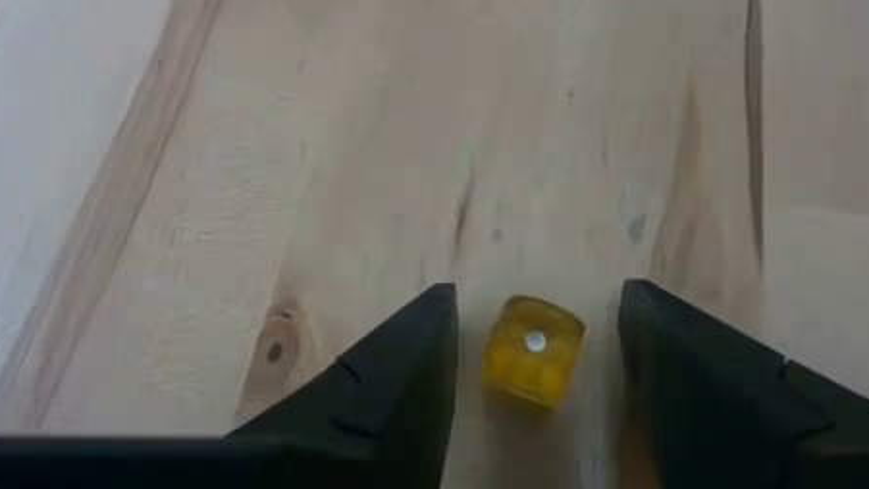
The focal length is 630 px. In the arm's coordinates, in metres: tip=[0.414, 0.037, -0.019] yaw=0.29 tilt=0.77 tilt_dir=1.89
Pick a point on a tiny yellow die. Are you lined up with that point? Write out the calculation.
Tiny yellow die: at (534, 353)
Where the gripper would land if it went straight down: (544, 304)
Error right in the image ≈ -0.003 m
Error up in the image ≈ -0.010 m
Image right, in the arm's axes = (cos(yaw), sin(yaw)) = (cos(0.29), sin(0.29)) = (0.958, 0.286)
Image up, in the arm's axes = (-sin(yaw), cos(yaw)) = (-0.286, 0.958)
Move = error right × image right + error up × image up = -0.003 × (0.958, 0.286) + (-0.010) × (-0.286, 0.958) = (0.000, -0.010) m
Goal = tip + move = (0.414, 0.037) + (0.000, -0.010) = (0.414, 0.027) m
Length of the move = √(0.000² + (-0.010)²) = 0.010 m
Lined up (within 0.02 m)? 0.010 < 0.02, so yes
